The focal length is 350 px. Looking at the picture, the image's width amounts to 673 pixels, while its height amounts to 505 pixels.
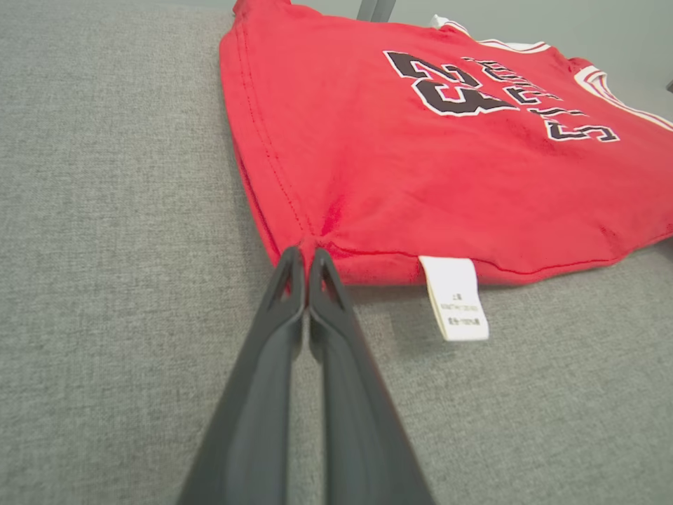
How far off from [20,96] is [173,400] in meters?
0.17

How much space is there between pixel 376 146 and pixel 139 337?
0.470 feet

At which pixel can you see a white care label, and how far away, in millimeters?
(454, 297), 128 millimeters

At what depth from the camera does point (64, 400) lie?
91 millimetres

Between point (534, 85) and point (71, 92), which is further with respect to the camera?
point (534, 85)

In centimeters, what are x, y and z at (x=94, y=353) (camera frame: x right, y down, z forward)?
(-7.7, 3.2, 10.0)

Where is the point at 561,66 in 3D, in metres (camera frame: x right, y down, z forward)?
(0.236, -0.196, 0.374)

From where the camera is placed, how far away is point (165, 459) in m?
0.09

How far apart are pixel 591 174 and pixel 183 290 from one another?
253 mm

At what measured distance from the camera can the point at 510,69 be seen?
31.9cm

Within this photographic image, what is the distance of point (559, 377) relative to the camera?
15.2 cm

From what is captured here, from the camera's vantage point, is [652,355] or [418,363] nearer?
[418,363]

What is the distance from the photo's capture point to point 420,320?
144 mm

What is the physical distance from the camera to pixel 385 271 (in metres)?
0.14

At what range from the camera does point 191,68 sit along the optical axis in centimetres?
19.1

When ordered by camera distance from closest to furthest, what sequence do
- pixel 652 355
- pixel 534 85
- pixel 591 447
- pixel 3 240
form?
pixel 3 240 → pixel 591 447 → pixel 652 355 → pixel 534 85

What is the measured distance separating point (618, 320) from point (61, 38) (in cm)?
34.3

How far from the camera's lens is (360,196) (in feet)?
0.51
